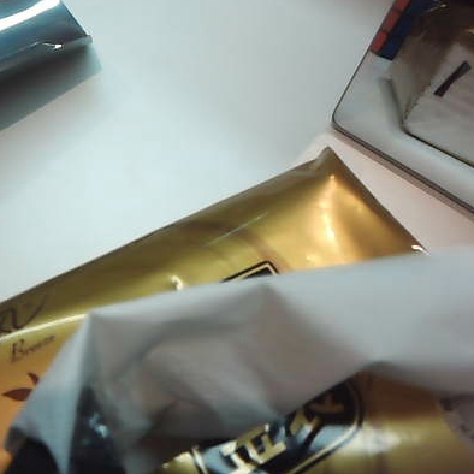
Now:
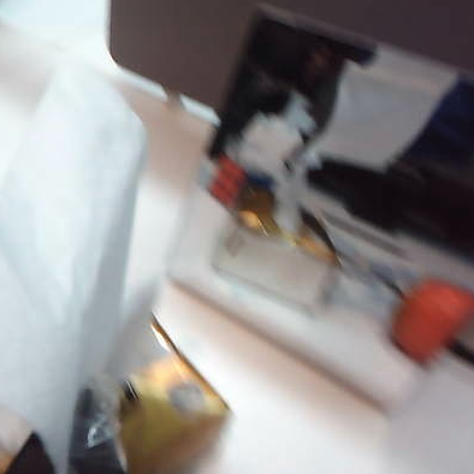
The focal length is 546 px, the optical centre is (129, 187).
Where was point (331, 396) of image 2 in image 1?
out of view
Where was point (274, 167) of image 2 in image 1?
out of view
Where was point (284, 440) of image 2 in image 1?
out of view
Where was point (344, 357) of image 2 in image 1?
out of view
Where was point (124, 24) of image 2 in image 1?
out of view
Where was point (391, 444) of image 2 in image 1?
out of view
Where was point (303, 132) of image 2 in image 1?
out of view
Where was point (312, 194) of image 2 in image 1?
out of view
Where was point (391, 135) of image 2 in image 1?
out of view
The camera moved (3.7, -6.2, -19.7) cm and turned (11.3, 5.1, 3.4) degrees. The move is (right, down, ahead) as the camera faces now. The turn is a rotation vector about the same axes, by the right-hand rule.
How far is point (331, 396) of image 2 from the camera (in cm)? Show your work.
Same point in image 1: out of view, so can't triangulate
Depth ≈ 38.7 cm
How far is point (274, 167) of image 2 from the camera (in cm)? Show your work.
Same point in image 1: out of view, so can't triangulate
Depth ≈ 37.5 cm
